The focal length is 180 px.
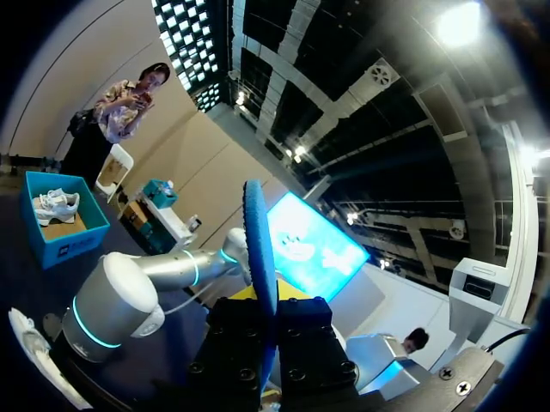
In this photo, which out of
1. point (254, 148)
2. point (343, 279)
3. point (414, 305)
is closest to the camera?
point (343, 279)

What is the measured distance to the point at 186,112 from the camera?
7.346 feet

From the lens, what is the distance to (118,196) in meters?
2.110

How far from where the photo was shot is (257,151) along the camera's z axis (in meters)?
7.269

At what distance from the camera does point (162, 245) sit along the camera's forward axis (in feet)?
5.332

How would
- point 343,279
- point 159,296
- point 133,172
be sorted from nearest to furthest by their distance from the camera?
point 159,296
point 343,279
point 133,172

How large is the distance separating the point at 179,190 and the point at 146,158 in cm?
83.7

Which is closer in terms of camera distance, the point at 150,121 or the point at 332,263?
the point at 332,263

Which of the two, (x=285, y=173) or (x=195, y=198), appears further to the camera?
(x=285, y=173)

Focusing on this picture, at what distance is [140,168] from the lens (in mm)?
2133

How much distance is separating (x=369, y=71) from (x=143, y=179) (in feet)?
14.417

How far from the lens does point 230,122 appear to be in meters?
7.012

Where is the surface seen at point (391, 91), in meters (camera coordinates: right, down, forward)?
(2.295, -2.315, 2.403)

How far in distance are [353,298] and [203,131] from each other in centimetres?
315.3

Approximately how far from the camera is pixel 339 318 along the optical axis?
207.6 cm

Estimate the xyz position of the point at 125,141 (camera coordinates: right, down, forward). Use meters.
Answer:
(-1.963, -0.916, 1.676)

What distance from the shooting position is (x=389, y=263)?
22.099 ft

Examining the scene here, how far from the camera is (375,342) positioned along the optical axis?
0.365 m

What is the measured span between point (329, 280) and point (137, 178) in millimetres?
2810

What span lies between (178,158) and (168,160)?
0.551 feet

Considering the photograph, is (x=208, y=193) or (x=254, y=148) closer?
(x=208, y=193)

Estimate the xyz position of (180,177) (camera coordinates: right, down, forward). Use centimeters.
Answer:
(-123.8, -44.3, 218.7)

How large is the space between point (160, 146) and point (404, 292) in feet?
13.724
